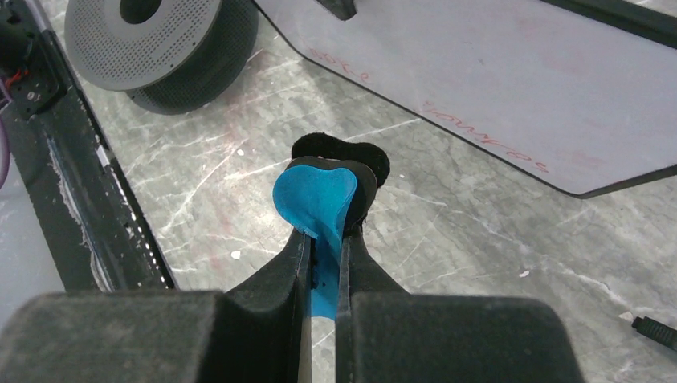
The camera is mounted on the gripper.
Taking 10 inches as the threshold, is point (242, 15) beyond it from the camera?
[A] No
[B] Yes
B
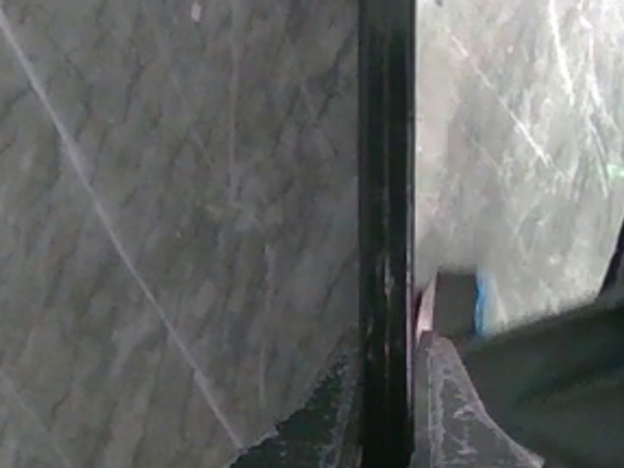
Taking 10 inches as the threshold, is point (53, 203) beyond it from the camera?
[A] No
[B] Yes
A
